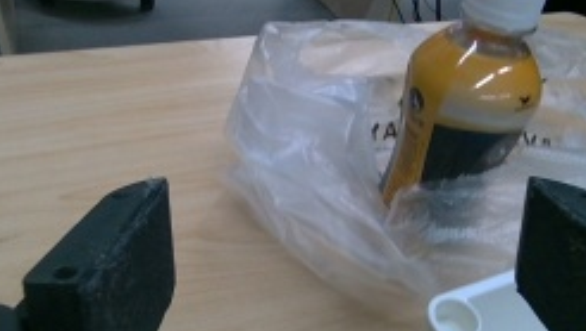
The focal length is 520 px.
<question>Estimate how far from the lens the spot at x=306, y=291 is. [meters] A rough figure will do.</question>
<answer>0.28 meters.</answer>
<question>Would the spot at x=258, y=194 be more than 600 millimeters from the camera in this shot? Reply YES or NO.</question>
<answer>NO.</answer>
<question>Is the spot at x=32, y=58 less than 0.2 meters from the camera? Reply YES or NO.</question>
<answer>NO.</answer>
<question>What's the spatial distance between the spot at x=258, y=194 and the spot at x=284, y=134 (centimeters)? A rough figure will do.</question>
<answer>4 centimeters.</answer>
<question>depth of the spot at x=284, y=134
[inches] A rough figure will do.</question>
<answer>10 inches.</answer>
